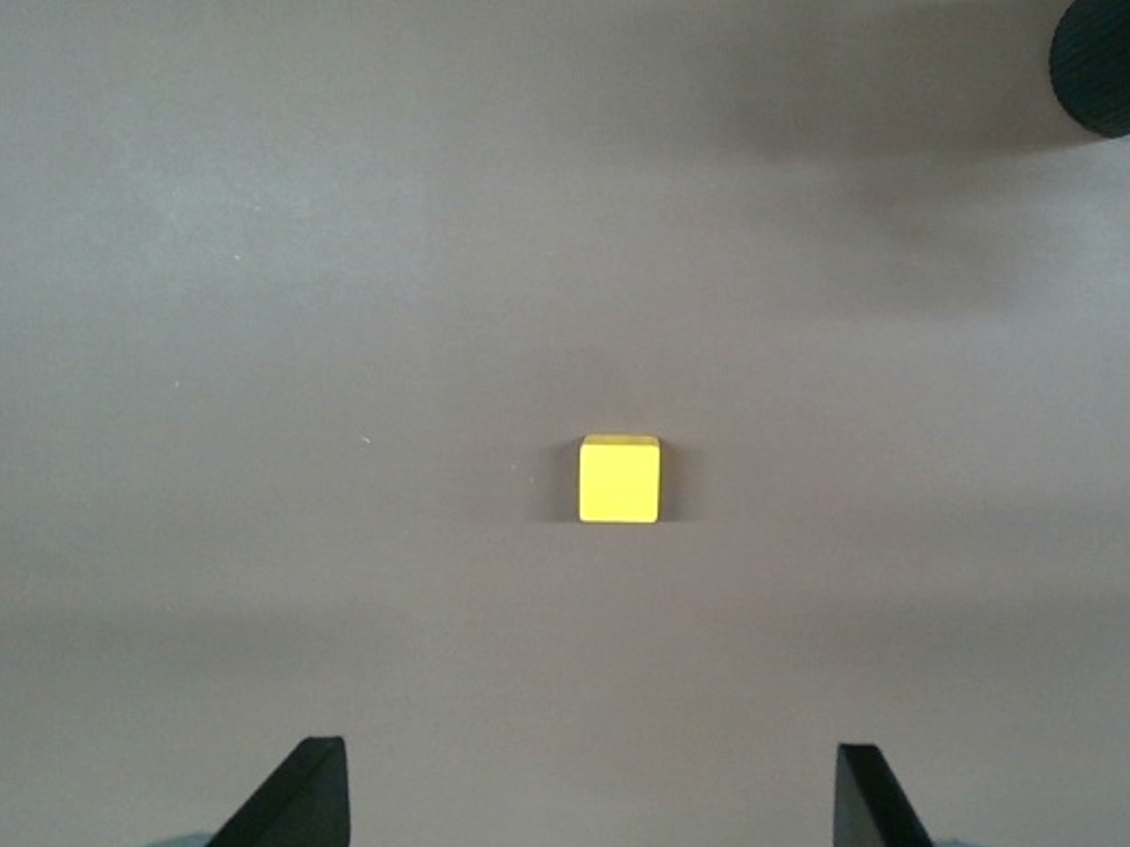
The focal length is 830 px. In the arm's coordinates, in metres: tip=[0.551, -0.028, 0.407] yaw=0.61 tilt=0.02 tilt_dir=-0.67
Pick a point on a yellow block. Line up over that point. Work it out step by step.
Yellow block: pixel (619, 480)
Spot straight below the gripper: (628, 479)
Offset right in the picture ~ -0.006 m
Offset up in the picture ~ -0.001 m
Picture right, in the arm's axes = (cos(yaw), sin(yaw)) = (cos(0.61), sin(0.61)) = (0.820, 0.573)
Picture up, in the arm's axes = (-sin(yaw), cos(yaw)) = (-0.573, 0.820)
Move = offset right * picture right + offset up * picture up = -0.006 * (0.820, 0.573) + (-0.001) * (-0.573, 0.820) = (-0.004, -0.004) m
New position = tip + move = (0.551, -0.028) + (-0.004, -0.004) = (0.547, -0.032) m
Distance to move = sqrt((-0.004)**2 + (-0.004)**2) = 0.006 m
Lined up already (within 0.02 m)? 0.006 < 0.02, so yes
